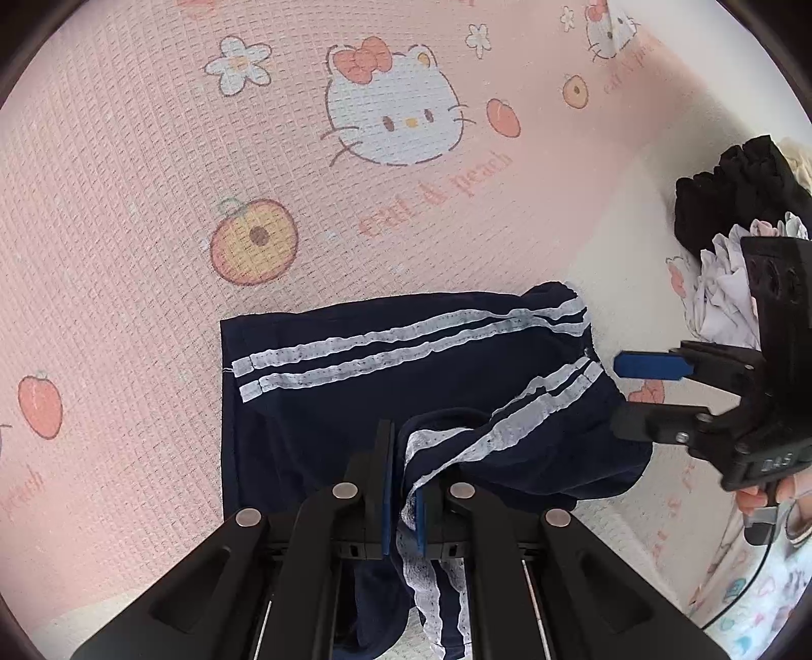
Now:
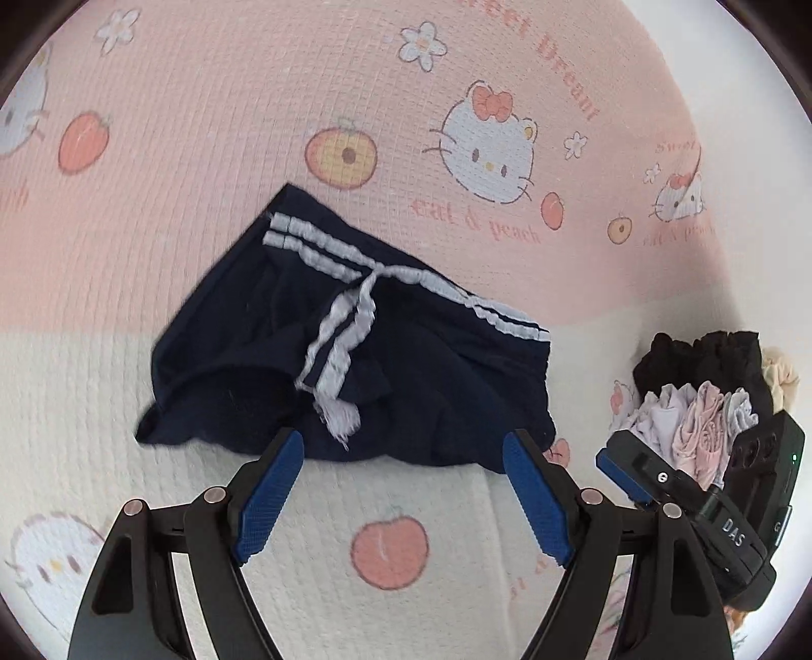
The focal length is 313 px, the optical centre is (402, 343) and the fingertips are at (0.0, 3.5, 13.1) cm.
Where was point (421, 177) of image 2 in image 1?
[349, 193]
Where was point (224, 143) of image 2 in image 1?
[141, 317]
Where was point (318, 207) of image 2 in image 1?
[267, 321]
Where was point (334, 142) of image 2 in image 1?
[235, 235]
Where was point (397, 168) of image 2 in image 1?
[317, 205]
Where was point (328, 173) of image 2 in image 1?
[253, 271]
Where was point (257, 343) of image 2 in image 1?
[313, 500]
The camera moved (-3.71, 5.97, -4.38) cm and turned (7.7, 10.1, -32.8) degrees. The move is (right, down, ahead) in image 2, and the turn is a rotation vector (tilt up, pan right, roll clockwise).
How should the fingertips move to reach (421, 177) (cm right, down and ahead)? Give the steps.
In image 1: (349, 193)
Lens distortion: significant, but it mostly cancels in the depth
Corrected for the turn = (349, 193) rotated by (-7.7, -10.1, 32.8) degrees = (375, 218)
Disparity in x = 375 − 421 = -46 px
Pixels from centre = 375 − 402 = -27 px
Depth = (focal length × move right − pixels from centre × move ahead) / disparity = (313 × (-3.71) − (-27) × (-4.38)) / (-46) = (-1161.23 − 118.26) / (-46) = -1279.49 / (-46) = 27.8 cm
Right of the camera ≈ 1.9 cm
Down from the camera ≈ -16.4 cm
Offset = (right, down, depth) − fingertips = (1.9, -16.4, 27.8) − (0.0, 3.5, 13.1) = (1.9, -19.9, 14.7) cm
Would closing now pinch that exact spot? no
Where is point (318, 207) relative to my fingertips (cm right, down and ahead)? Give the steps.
In image 1: (267, 321)
Lens distortion: small
Corrected for the turn = (267, 321) rotated by (-7.7, -10.1, 32.8) degrees = (227, 270)
Disparity in x = 227 − 318 = -91 px
Pixels from centre = 227 − 402 = -175 px
Depth = (focal length × move right − pixels from centre × move ahead) / disparity = (313 × (-3.71) − (-175) × (-4.38)) / (-91) = (-1161.23 − 766.5) / (-91) = -1927.73 / (-91) = 21.2 cm
Right of the camera ≈ -6.2 cm
Down from the camera ≈ -10.1 cm
Offset = (right, down, depth) − fingertips = (-6.2, -10.1, 21.2) − (0.0, 3.5, 13.1) = (-6.2, -13.6, 8.1) cm
Would closing now pinch that exact spot? no
